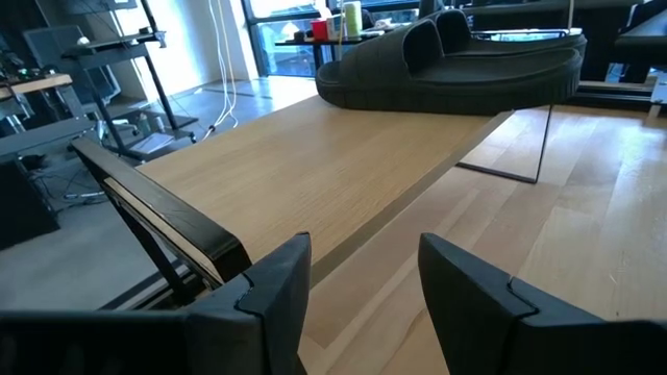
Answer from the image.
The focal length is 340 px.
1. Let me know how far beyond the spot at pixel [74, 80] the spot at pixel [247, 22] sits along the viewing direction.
122 centimetres
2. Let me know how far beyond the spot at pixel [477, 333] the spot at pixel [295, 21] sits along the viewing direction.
350 centimetres
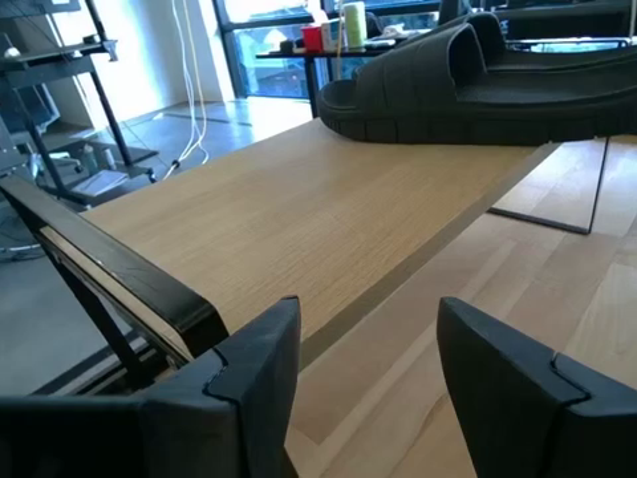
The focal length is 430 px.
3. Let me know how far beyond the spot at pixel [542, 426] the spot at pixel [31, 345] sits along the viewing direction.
178 centimetres
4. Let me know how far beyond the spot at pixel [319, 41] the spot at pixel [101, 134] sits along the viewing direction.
146 centimetres
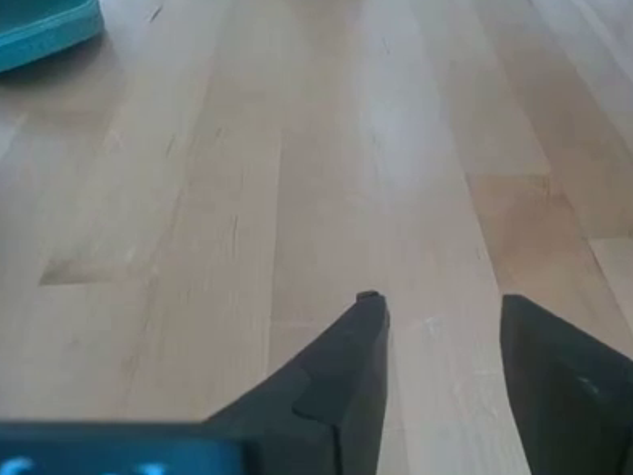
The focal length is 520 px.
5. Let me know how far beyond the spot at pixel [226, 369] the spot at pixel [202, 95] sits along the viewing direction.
13 centimetres
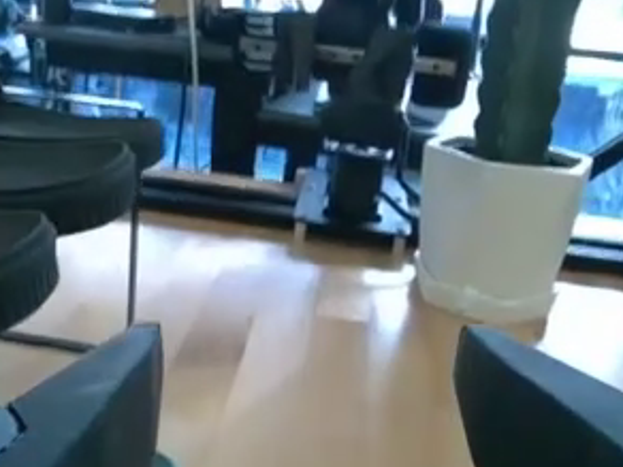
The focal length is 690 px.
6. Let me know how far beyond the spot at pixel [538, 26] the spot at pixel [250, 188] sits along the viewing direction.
25 centimetres
